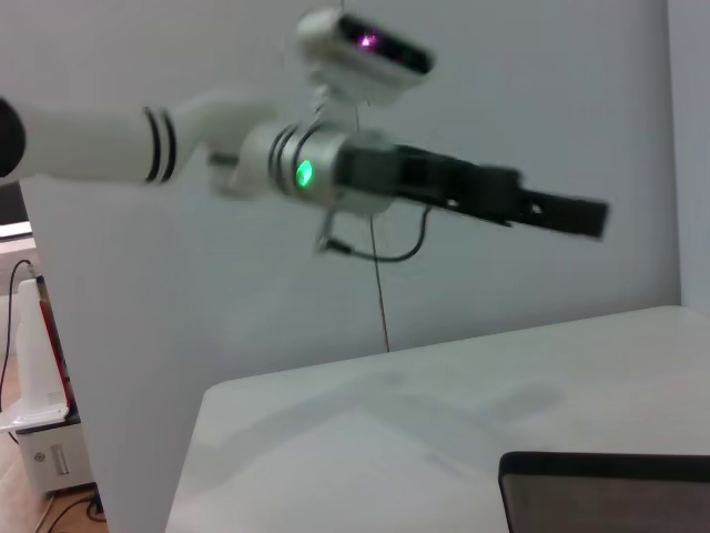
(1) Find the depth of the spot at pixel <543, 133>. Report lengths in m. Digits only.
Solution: 0.808
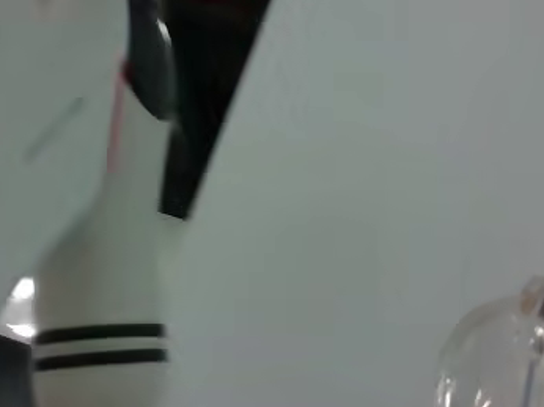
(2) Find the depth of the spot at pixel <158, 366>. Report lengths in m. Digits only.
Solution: 0.458
